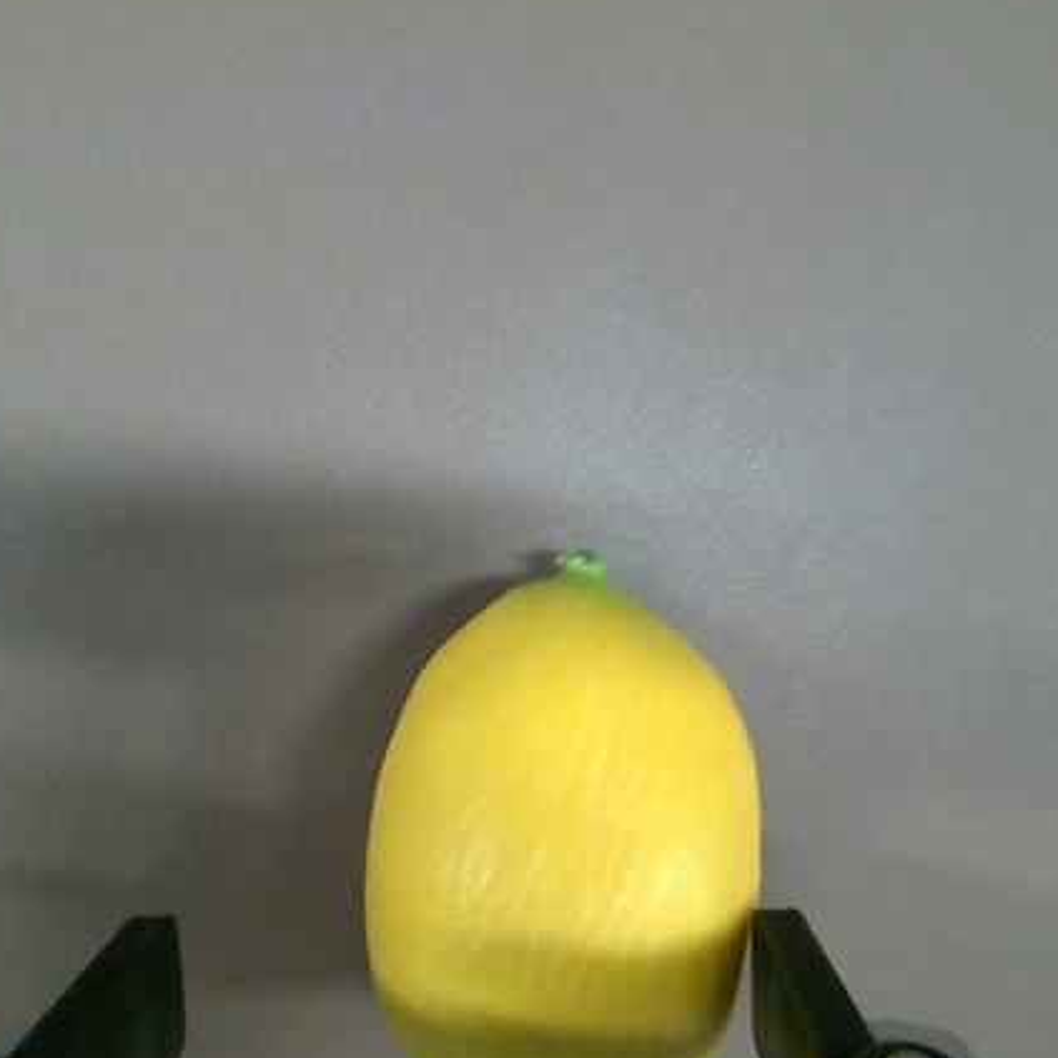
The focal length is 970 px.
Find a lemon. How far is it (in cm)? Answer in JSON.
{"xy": [562, 858], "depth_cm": 13.7}
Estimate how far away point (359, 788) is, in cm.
18.9
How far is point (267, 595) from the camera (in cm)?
18.5
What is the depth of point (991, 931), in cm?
20.2
